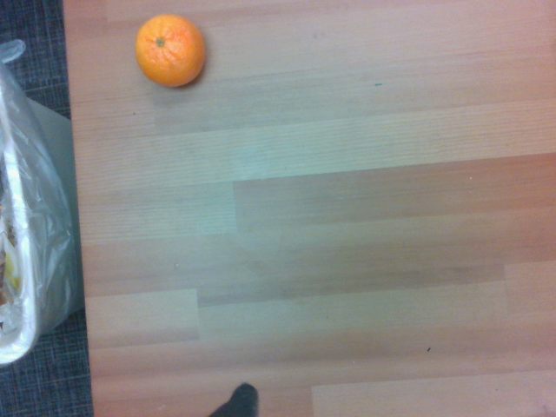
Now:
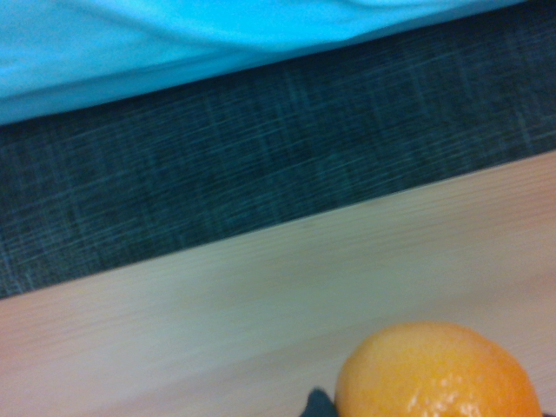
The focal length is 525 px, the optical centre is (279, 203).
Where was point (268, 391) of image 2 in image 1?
[316, 33]
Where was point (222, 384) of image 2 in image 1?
[289, 24]
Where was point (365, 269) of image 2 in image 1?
out of view
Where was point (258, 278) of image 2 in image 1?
out of view
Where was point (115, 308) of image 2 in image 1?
out of view
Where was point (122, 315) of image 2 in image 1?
out of view
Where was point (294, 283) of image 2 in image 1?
out of view
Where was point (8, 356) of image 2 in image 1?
out of view
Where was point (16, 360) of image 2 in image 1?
out of view
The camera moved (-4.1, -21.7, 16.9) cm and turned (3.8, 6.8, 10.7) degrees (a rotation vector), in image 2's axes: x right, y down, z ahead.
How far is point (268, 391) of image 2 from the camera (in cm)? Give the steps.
In image 1: (316, 33)
Lens distortion: small
With the camera's turn undone = (316, 33) rotated by (-3.8, -6.8, -10.7) degrees = (225, 72)
Shift in y = 72 - 391 = -319 px
Pixels from centre = 72 - 203 = -131 px
Depth = (focal length * move down - pixels from centre * move ahead) / shift = (525 * (-21.7) - (-131) * 16.9) / (-319) = (-11392.5 - (-2213.9)) / (-319) = -9178.6 / (-319) = 28.8 cm
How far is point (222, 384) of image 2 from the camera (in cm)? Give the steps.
In image 1: (289, 24)
Lens distortion: small
With the camera's turn undone = (289, 24) rotated by (-3.8, -6.8, -10.7) degrees = (197, 68)
Shift in y = 68 - 384 = -316 px
Pixels from centre = 68 - 203 = -135 px
Depth = (focal length * move down - pixels from centre * move ahead) / shift = (525 * (-21.7) - (-135) * 16.9) / (-316) = (-11392.5 - (-2281.5)) / (-316) = -9111 / (-316) = 28.8 cm
